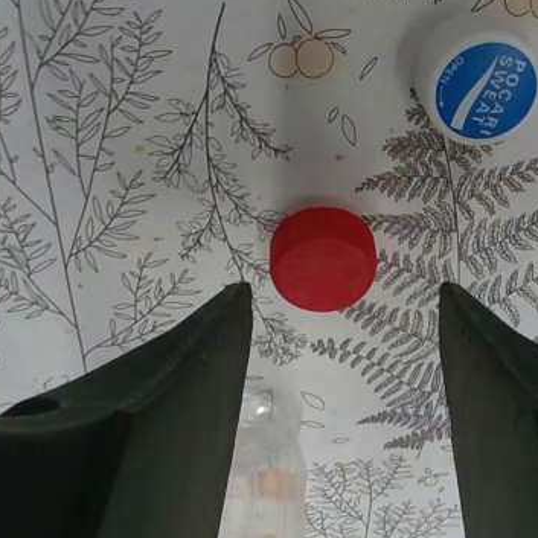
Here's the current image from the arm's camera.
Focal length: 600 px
Operator: Panning a tight window horizontally from the bottle at x=476, y=73 toward the red cap at x=323, y=249: is that a pan to the left or right?
1) right
2) left
Robot: 2)
Operator: If the gripper ignored the item closer to the image's top edge, which of the red cap at x=323, y=249 or the bottle at x=476, y=73 would it pick?
1) the red cap
2) the bottle
Robot: 1)
Operator: A bar sliding in from the left side of the image would reach which one last, the bottle at x=476, y=73 or the red cap at x=323, y=249?
1) the bottle
2) the red cap
Robot: 1)
